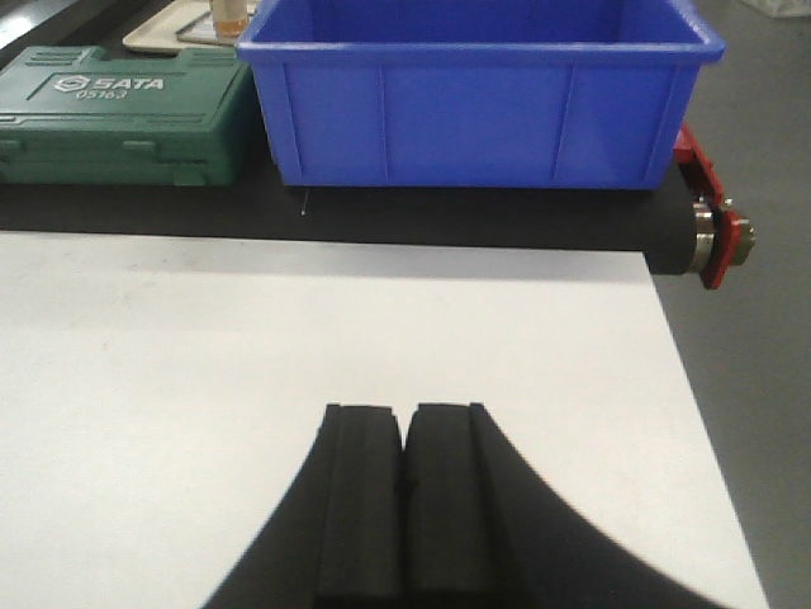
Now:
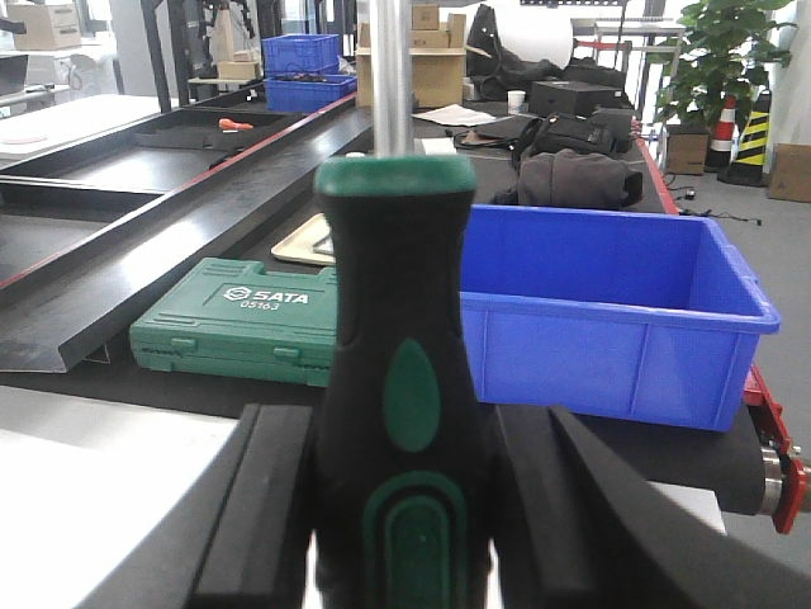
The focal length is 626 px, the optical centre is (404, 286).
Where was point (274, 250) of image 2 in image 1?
[126, 40]
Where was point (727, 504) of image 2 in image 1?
[656, 264]
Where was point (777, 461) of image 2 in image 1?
[709, 215]
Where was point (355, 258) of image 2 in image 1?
moved
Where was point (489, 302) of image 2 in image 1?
[382, 52]
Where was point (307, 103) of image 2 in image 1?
out of view
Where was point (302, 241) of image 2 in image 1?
[162, 29]
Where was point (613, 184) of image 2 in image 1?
out of view
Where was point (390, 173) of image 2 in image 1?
out of view
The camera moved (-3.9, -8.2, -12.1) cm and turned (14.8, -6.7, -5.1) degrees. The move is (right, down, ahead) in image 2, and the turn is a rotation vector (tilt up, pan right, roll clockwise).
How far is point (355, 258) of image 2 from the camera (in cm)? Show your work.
In image 1: it moved, so can't triangulate
Estimated depth ≈ 9.3 cm
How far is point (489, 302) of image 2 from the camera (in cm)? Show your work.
In image 1: (382, 52)
Lens distortion: small
Corrected for the turn = (382, 52) rotated by (-14.8, 6.7, 5.1) degrees = (468, 225)
Parallax in y = 225 − 302 = -77 px
Pixels from centre = 225 − 286 = -61 px
Depth = (focal length × move down − pixels from centre × move ahead) / parallax = (626 × (-8.2) − (-61) × (-12.1)) / (-77) = (-5133.2 − 738.1) / (-77) = -5871.3 / (-77) = 76.3 cm
